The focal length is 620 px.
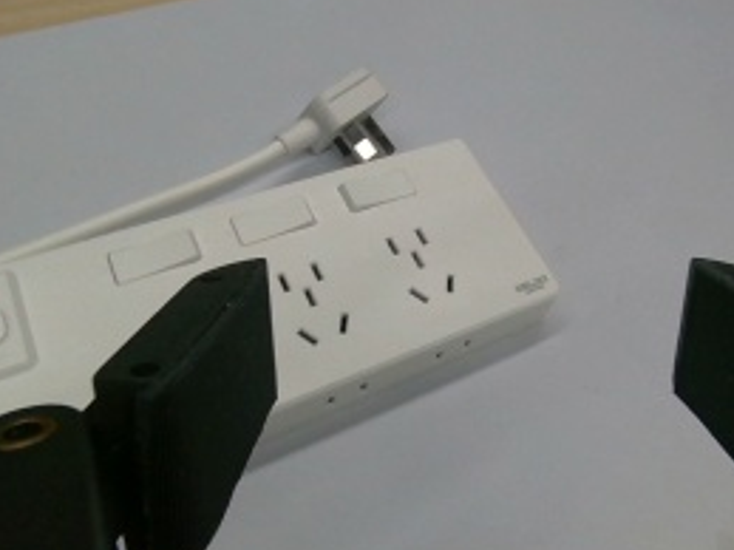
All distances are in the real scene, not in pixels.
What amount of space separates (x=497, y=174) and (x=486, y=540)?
16.7 centimetres

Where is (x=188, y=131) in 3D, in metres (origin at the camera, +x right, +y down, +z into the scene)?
(-0.080, -0.065, 0.292)

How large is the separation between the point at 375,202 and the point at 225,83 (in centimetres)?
11.4

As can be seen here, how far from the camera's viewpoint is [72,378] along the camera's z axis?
0.204m

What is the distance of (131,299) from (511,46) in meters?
0.246

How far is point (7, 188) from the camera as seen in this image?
0.269 m

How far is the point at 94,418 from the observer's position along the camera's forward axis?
0.077m

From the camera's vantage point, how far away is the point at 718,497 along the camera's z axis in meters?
0.220

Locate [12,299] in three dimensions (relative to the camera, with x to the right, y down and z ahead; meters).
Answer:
(-0.115, 0.008, 0.215)

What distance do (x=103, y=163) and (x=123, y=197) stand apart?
0.068 ft

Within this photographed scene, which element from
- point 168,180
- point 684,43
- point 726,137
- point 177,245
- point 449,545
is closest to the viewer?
point 449,545

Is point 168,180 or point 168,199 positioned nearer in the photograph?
point 168,199

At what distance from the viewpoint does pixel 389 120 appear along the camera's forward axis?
12.08 inches

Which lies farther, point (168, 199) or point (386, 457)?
point (168, 199)

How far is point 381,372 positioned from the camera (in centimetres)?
21.9

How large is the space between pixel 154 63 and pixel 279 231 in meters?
0.133

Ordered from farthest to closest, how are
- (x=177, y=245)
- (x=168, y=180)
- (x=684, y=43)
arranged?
(x=684, y=43)
(x=168, y=180)
(x=177, y=245)

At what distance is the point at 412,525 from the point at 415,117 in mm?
193

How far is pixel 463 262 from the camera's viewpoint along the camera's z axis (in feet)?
0.781

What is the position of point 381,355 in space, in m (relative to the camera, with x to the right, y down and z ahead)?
(0.006, 0.028, 0.216)

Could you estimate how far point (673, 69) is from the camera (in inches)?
13.76

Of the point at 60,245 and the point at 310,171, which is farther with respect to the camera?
the point at 310,171

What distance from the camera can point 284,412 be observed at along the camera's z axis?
0.210 meters
